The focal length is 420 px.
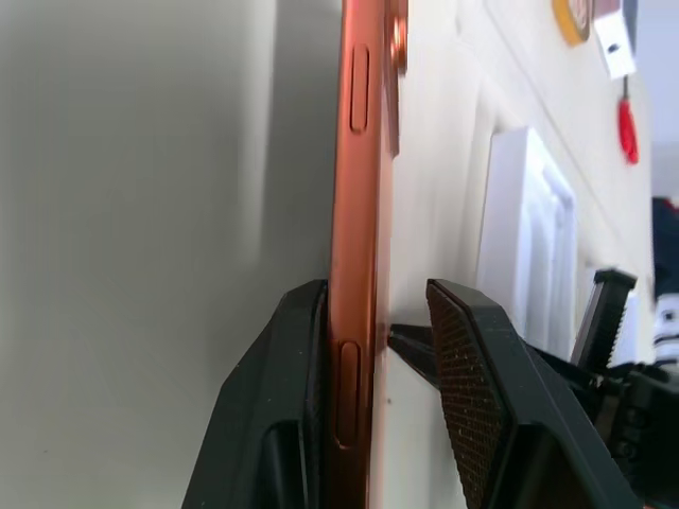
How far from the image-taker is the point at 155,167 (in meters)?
0.101

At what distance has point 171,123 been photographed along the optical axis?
104 millimetres

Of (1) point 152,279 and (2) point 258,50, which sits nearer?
(1) point 152,279

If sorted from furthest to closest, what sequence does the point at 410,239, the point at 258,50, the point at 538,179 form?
the point at 538,179 > the point at 410,239 > the point at 258,50

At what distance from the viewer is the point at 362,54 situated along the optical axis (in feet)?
0.249

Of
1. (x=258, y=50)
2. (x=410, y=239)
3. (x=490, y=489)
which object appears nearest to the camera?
(x=490, y=489)

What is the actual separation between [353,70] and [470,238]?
160 mm

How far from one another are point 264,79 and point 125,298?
76mm

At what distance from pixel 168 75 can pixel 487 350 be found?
98mm

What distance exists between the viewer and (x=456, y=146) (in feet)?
0.705

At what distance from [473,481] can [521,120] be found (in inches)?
10.81

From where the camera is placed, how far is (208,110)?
11.2cm

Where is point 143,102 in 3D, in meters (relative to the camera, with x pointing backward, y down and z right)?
(-0.099, -0.037, -0.047)

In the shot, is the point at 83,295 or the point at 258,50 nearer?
the point at 83,295

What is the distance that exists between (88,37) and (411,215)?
5.00 inches

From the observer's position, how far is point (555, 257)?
29.5 centimetres

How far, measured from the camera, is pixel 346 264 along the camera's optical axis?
7.3 cm

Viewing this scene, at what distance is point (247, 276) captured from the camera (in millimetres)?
116

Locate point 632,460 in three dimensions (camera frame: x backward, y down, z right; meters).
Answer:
(-0.147, 0.073, 0.104)

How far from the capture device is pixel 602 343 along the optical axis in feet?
0.652

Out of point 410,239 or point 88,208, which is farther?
point 410,239

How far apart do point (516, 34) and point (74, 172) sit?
0.996 feet

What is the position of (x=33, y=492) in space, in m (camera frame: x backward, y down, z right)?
(-0.079, 0.045, -0.059)
